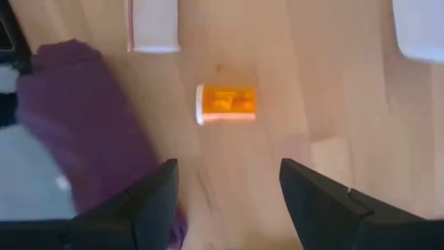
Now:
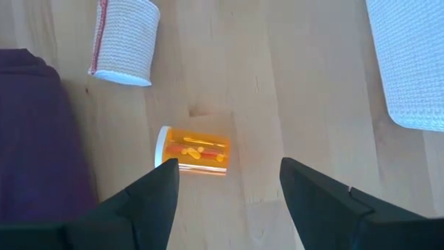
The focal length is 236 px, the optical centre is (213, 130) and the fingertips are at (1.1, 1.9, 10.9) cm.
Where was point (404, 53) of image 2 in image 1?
out of view
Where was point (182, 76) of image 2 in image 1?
[206, 37]
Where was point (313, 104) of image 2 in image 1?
[327, 47]
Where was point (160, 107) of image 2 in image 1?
[190, 67]
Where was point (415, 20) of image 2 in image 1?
out of view
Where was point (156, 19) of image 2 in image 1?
out of view
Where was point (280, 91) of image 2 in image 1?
[296, 38]
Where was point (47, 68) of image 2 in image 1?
[93, 52]
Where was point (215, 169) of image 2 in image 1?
[244, 115]
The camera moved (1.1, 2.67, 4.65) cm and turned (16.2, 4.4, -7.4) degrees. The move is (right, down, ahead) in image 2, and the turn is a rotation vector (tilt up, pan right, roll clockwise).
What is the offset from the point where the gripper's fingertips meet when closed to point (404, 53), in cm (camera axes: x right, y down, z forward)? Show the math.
In image 1: out of view, so can't triangulate
Estimated depth: about 20.9 cm
Right of the camera: about 17.2 cm
Down from the camera: about -7.0 cm
Offset = (right, down, depth) - fingertips = (17.2, -7.0, 20.9) - (1.1, 1.9, 10.9) = (16.1, -8.9, 10.0) cm
Is that point where the fingertips would close? no
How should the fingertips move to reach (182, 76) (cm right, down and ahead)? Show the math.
In image 1: (206, 37)
Lens distortion: small
With the camera's turn undone = (206, 37) rotated by (-16.2, -4.4, 7.4) degrees = (196, 107)
Parallax in y = 107 - 76 = 31 px
Pixels from centre = 107 - 130 = -23 px
Depth = (focal length * move down - pixels from centre * move ahead) / parallax = (236 * 2.67 - (-23) * 4.65) / 31 = (630.12 - (-106.95)) / 31 = 737.07 / 31 = 23.8 cm
Right of the camera = (x - centre x) * depth / focal length = (182 - 213) * 23.8 / 236 = -3.1 cm
Down from the camera = (y - centre y) * depth / focal length = (76 - 130) * 23.8 / 236 = -5.4 cm
Offset = (right, down, depth) - fingertips = (-3.1, -5.4, 23.8) - (1.1, 1.9, 10.9) = (-4.2, -7.3, 12.9) cm
Is that point where the fingertips would close? no
